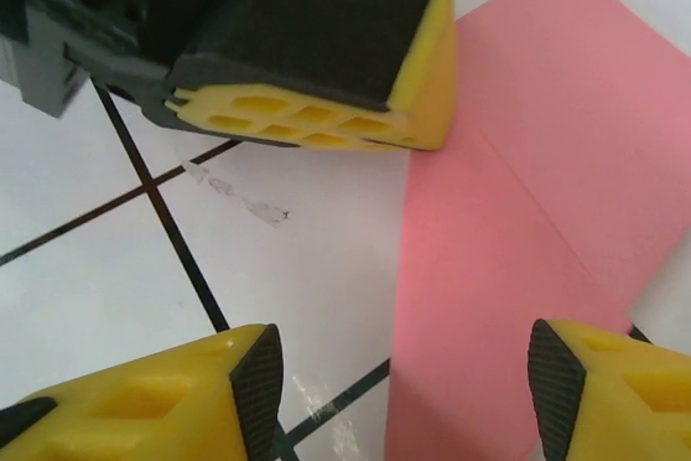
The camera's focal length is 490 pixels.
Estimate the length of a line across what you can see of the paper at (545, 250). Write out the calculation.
Physical size ≈ 7.8 cm
Opposite edges: (413, 161), (628, 306)
Size in the image = √((628 - 413)² + (306 - 161)²) = 259 px
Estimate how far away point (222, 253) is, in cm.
16.0
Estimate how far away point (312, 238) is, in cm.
16.3
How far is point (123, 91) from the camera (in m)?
0.10
